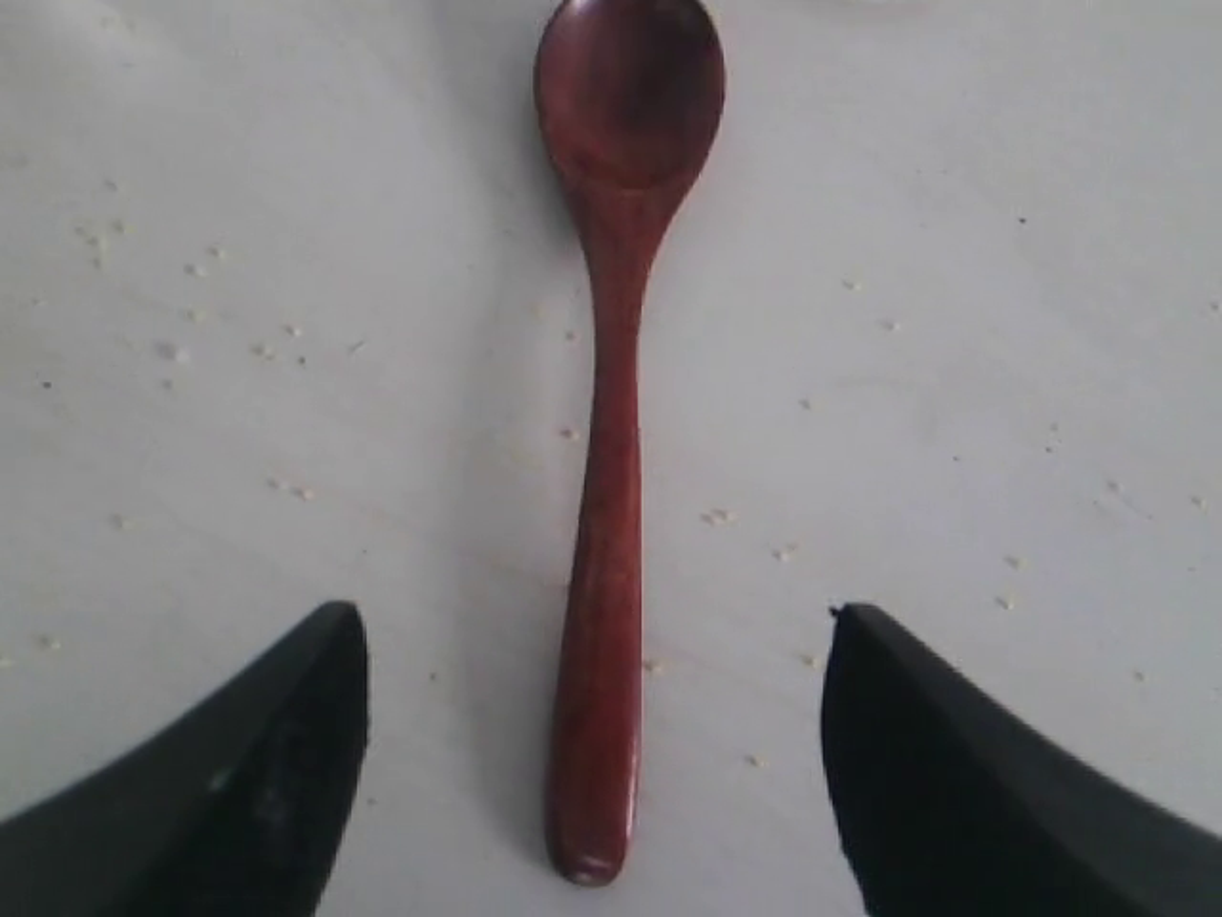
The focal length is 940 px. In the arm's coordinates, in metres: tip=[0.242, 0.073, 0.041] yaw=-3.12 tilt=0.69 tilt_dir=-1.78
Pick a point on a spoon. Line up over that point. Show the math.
Spoon: pixel (631, 71)
Spot straight below the gripper: (538, 683)
Offset right in the image ~ 0.014 m
Offset up in the image ~ 0.130 m
Image right, in the arm's axes = (cos(yaw), sin(yaw)) = (cos(-3.12), sin(-3.12)) = (-1.000, -0.022)
Image up, in the arm's axes = (-sin(yaw), cos(yaw)) = (0.022, -1.000)
Move = offset right * image right + offset up * image up = 0.014 * (-1.000, -0.022) + 0.130 * (0.022, -1.000) = (-0.011, -0.130) m
Target = tip + move = (0.242, 0.073) + (-0.011, -0.130) = (0.231, -0.057) m
Distance to move = sqrt((-0.011)**2 + (-0.130)**2) = 0.130 m
Lined up to begin with (within 0.02 m)? 0.130 >= 0.02, so no
